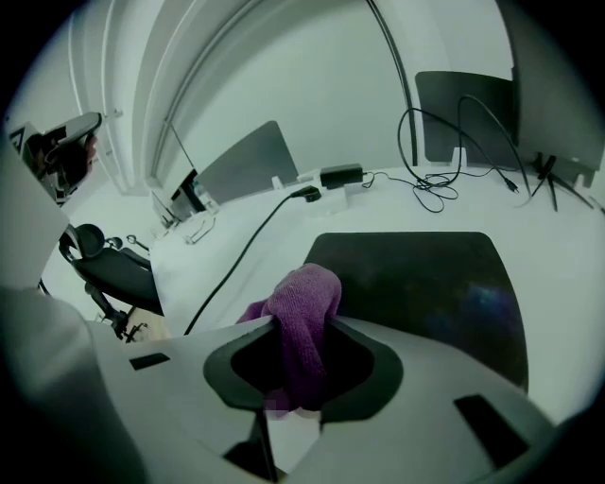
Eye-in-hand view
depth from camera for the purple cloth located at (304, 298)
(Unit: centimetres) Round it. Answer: 10 cm
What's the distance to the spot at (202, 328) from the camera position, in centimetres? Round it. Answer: 17 cm
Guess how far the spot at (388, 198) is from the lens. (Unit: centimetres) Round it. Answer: 26 cm
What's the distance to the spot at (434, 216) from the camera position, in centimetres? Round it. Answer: 18 cm
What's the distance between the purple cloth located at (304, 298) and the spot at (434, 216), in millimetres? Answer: 235 mm
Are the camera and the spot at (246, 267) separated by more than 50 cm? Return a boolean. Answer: false
